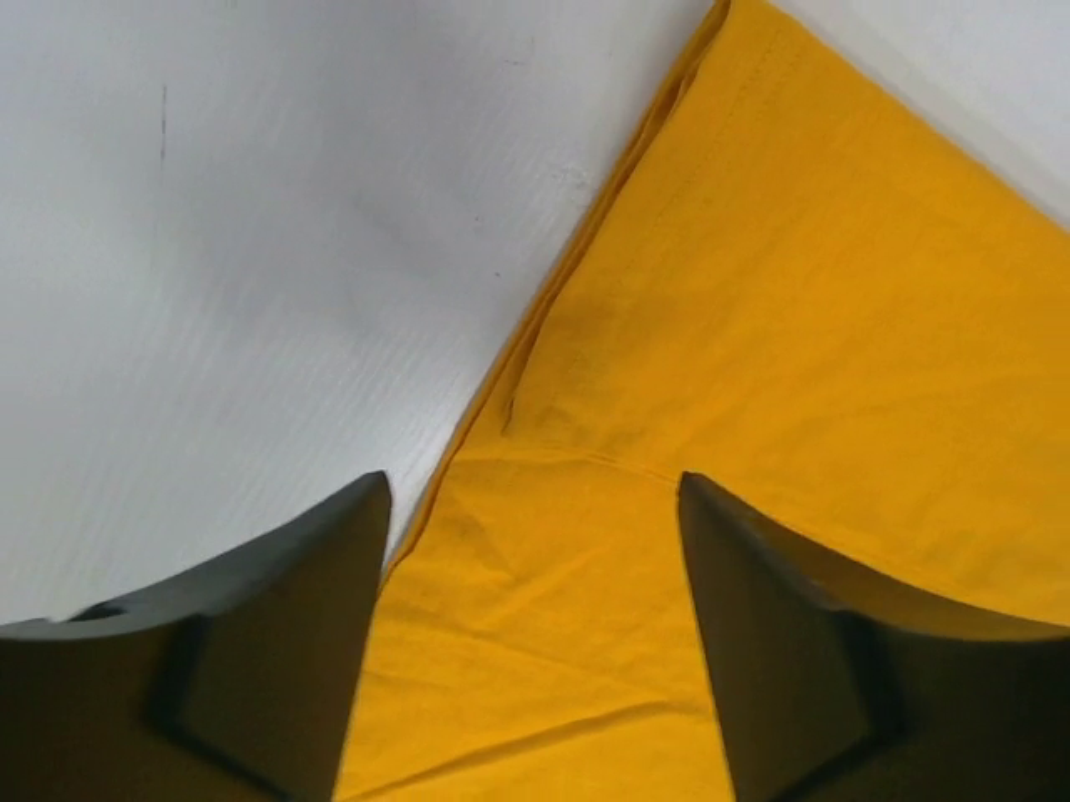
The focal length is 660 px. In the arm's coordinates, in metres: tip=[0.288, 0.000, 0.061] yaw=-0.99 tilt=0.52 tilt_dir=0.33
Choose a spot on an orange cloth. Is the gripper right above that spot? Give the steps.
Orange cloth: at (788, 335)
Going straight down, the gripper lands at: (511, 409)
Offset right in the picture ≈ 0.082 m
Offset up in the picture ≈ 0.021 m
Picture right, in the arm's axes = (cos(yaw), sin(yaw)) = (cos(-0.99), sin(-0.99)) = (0.549, -0.836)
Picture up, in the arm's axes = (-sin(yaw), cos(yaw)) = (0.836, 0.549)
Move = offset right * picture right + offset up * picture up = 0.082 * (0.549, -0.836) + 0.021 * (0.836, 0.549) = (0.063, -0.057) m
New position = tip + move = (0.288, 0.000) + (0.063, -0.057) = (0.351, -0.057) m
Length of the move = sqrt(0.063^2 + (-0.057)^2) = 0.085 m
Lined up (within 0.02 m)? 0.085 >= 0.02, so no
